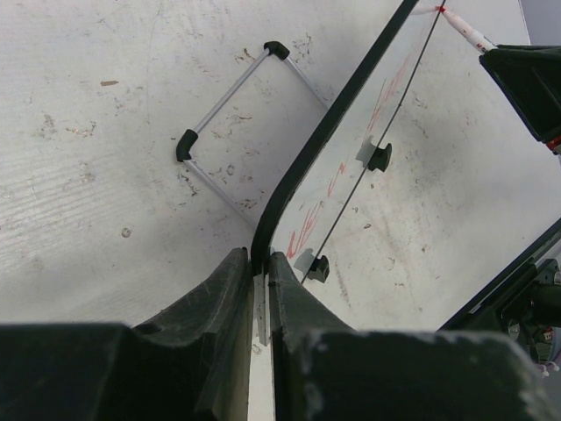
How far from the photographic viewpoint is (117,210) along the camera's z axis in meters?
0.267

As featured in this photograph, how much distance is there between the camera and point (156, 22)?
0.969 feet

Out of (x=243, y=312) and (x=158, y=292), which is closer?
(x=243, y=312)

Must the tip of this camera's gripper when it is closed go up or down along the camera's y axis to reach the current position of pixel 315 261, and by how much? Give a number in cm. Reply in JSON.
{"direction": "down", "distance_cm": 2.8}

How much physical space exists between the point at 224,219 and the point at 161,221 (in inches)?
2.05

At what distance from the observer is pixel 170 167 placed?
291mm

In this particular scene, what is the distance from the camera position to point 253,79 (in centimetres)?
34.1

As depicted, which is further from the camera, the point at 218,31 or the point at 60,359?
the point at 218,31

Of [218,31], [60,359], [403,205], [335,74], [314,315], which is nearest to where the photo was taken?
[60,359]

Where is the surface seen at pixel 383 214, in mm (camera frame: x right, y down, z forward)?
(113, 4, 420)

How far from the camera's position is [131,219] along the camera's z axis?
271mm

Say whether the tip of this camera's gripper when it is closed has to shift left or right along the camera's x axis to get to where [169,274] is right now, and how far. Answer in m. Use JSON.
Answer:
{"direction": "left", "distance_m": 0.075}

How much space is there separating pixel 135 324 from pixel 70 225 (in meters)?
0.081

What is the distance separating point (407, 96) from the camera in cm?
46.3

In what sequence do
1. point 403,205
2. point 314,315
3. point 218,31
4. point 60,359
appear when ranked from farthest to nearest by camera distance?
point 403,205 → point 218,31 → point 314,315 → point 60,359

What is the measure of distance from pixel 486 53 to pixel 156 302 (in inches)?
12.60

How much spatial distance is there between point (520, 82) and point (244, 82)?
0.725 feet

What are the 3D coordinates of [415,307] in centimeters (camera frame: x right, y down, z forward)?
(15.5, 11.1, 43.6)

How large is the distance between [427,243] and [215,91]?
0.304 metres

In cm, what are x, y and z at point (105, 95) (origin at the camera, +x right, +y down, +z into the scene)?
(-12.6, -8.3, 26.9)

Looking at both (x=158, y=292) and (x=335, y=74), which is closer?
(x=158, y=292)

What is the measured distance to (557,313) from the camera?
527 mm

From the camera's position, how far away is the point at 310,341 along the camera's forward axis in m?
0.033

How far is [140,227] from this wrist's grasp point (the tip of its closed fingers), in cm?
15.6

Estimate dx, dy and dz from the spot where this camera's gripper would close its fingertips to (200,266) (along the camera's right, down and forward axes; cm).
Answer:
(-5.5, 2.5, 14.8)

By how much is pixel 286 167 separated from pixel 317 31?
0.153 metres

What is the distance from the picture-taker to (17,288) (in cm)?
22.9
